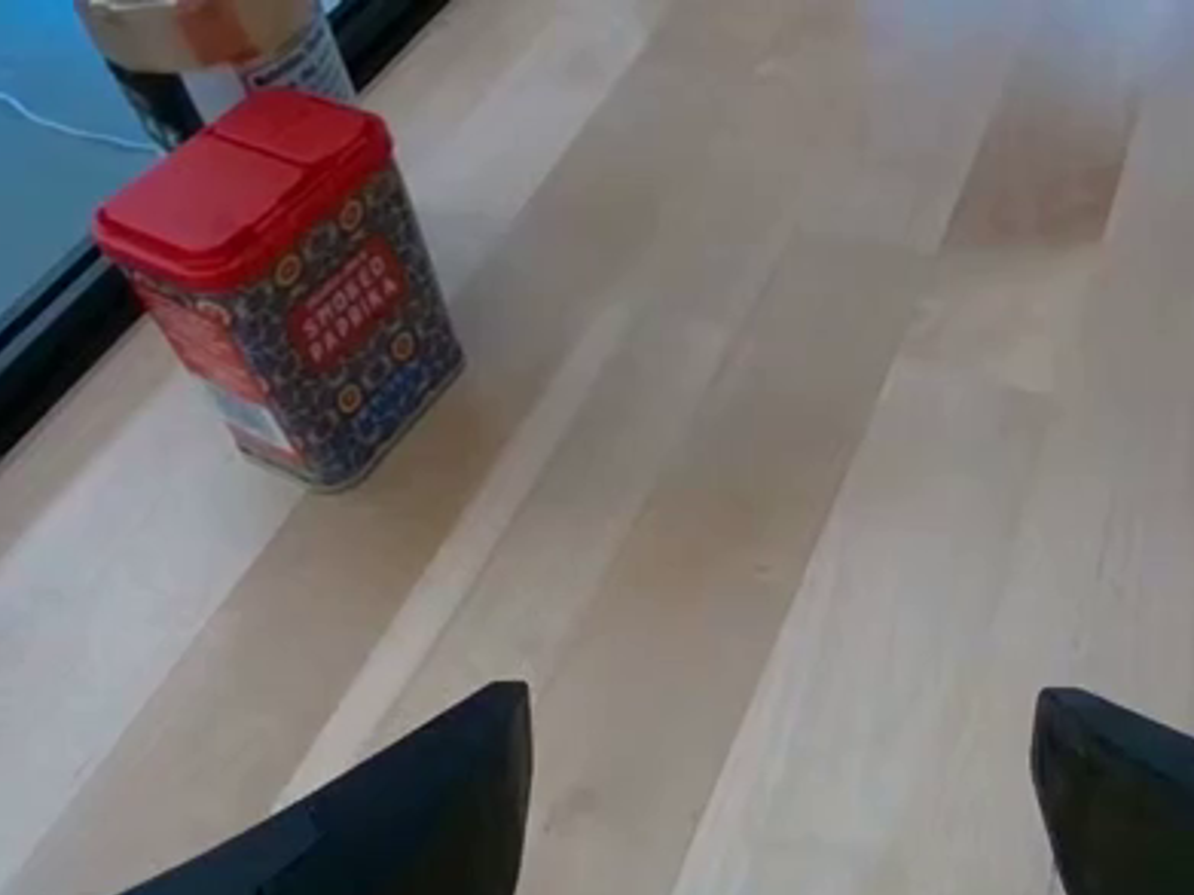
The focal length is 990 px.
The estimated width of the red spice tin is 7.1 cm.
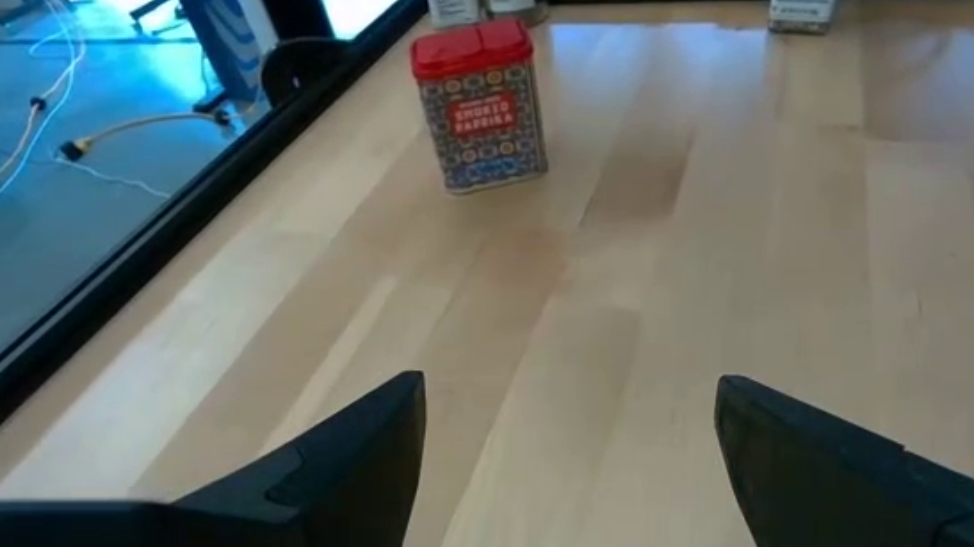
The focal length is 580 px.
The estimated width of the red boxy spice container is 6.2 cm.
